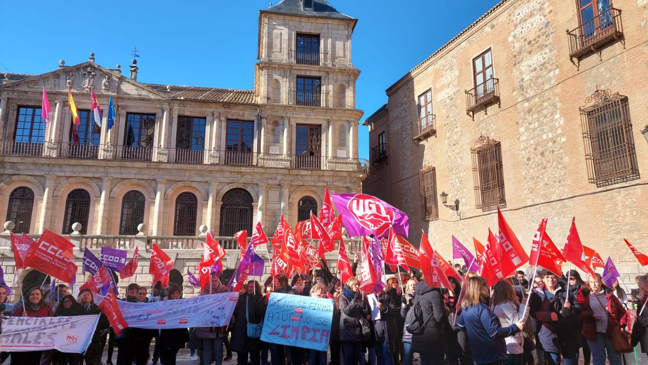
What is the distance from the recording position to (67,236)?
62.1 ft

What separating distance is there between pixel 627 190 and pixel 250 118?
723 inches

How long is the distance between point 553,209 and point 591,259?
356cm

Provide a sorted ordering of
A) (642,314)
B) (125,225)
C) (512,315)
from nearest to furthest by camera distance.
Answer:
1. (512,315)
2. (642,314)
3. (125,225)

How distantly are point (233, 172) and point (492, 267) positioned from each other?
1739 centimetres

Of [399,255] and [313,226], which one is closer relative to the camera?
[399,255]

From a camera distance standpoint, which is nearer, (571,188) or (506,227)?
(506,227)

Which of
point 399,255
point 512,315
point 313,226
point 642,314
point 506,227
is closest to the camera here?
point 512,315

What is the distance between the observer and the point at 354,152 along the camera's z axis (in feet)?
81.5

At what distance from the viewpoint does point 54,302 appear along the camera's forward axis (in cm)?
935

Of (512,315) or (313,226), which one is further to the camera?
(313,226)

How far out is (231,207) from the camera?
23.4 metres

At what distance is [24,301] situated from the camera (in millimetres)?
6797

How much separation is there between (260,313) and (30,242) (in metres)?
5.21

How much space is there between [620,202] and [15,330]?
1558 cm

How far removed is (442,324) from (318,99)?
2039 centimetres

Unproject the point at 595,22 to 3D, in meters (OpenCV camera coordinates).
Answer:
(9.23, -5.45, 14.55)

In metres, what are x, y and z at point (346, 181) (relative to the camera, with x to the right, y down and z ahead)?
(1.25, -0.03, 24.08)

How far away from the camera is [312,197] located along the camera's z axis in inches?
950

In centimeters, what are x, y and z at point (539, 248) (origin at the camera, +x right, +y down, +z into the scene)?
(351, 106, 694)

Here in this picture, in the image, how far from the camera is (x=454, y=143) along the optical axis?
67.4 ft

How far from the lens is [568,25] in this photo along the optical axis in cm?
1538

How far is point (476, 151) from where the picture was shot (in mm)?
19094
